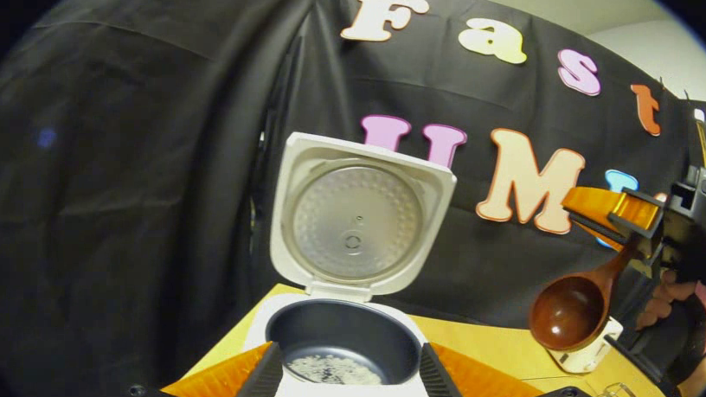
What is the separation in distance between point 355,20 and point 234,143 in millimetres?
680

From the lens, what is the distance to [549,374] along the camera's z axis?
0.39 metres

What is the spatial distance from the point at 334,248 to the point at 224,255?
1.548 ft

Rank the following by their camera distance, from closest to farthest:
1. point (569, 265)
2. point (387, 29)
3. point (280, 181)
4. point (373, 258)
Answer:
point (280, 181) < point (373, 258) < point (569, 265) < point (387, 29)

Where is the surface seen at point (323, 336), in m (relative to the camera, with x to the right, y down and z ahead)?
(-0.046, 0.232, 0.366)

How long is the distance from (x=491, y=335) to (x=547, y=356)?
0.18 meters

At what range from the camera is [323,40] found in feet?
2.73

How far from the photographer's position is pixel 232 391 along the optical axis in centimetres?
7.5

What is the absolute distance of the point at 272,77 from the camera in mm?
766

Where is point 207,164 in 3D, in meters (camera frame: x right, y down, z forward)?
(-0.367, -0.107, 0.631)

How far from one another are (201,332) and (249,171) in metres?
0.56

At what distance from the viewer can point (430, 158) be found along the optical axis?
768 millimetres

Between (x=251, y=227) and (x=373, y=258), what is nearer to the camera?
(x=373, y=258)

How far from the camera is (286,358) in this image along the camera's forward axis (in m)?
0.32

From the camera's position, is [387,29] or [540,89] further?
[387,29]

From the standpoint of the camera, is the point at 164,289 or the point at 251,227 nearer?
the point at 164,289

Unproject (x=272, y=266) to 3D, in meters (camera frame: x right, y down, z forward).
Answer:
(-0.250, 0.233, 0.799)

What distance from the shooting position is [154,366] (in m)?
0.41

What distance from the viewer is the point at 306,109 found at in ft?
2.69

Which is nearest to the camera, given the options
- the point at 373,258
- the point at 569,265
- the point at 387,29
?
the point at 373,258

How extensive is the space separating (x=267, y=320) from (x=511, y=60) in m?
1.00

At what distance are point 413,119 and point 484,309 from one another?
0.70 metres

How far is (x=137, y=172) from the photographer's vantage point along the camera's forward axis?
0.41 metres
